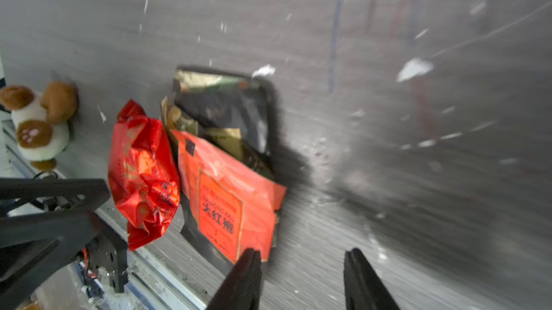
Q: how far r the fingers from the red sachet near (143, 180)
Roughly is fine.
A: approximately 0.12m
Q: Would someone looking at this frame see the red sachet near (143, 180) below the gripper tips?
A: no
